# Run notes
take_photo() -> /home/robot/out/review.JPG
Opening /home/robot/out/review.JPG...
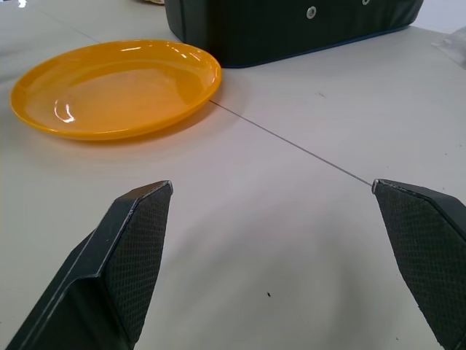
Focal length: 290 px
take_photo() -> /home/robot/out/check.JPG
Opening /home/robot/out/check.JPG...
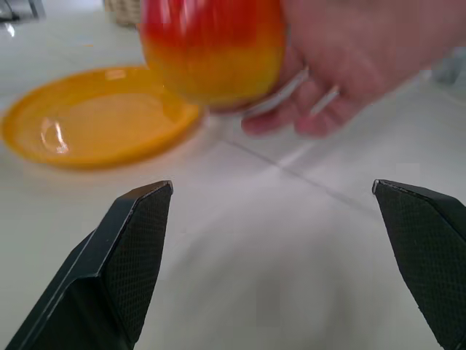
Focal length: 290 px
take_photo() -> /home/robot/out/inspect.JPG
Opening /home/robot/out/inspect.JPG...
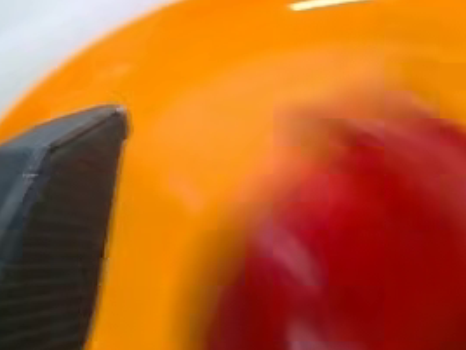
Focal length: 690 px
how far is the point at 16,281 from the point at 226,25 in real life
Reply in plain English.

distance from the point at 226,25 to the point at 16,281 is roughly 175 millimetres

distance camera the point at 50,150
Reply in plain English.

The picture puts the point at 50,150 at a depth of 77 millimetres.

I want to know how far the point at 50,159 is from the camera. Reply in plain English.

Measured from the camera, the point at 50,159 is 76 millimetres away.

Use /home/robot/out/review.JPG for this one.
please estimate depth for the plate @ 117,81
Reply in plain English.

From the lens, the plate @ 117,81 is about 321 millimetres away.

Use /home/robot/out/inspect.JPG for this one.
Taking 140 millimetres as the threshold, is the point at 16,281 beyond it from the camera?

no

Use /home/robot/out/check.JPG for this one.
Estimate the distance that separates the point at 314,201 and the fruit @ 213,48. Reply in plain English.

The vector from the point at 314,201 to the fruit @ 213,48 has a length of 146 millimetres.

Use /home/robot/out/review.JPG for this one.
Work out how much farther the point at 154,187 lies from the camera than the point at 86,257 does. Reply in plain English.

With the point at 86,257 set to zero depth, the point at 154,187 sits at 30 millimetres.

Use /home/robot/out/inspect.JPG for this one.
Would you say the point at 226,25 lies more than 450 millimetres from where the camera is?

no

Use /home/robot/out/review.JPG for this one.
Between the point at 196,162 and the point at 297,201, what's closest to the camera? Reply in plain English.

Comparing the point at 196,162 and the point at 297,201, the smaller distance from the camera belongs to the point at 297,201.

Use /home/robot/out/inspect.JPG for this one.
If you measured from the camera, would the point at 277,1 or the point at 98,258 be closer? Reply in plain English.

Of the two, the point at 277,1 and the point at 98,258, the one nearest the camera is the point at 98,258.

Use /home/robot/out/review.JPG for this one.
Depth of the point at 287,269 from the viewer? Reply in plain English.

The z-distance from the camera to the point at 287,269 is 157 millimetres.

